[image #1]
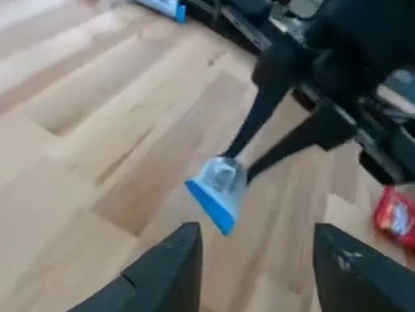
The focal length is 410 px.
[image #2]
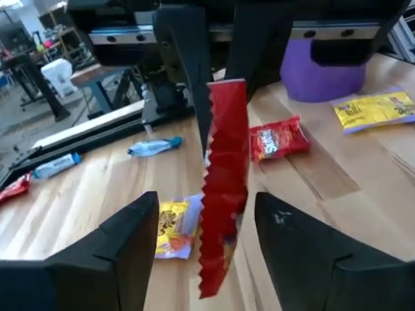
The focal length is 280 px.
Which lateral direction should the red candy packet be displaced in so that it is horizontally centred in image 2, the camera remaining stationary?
Left.

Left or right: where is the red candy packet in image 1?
Right.

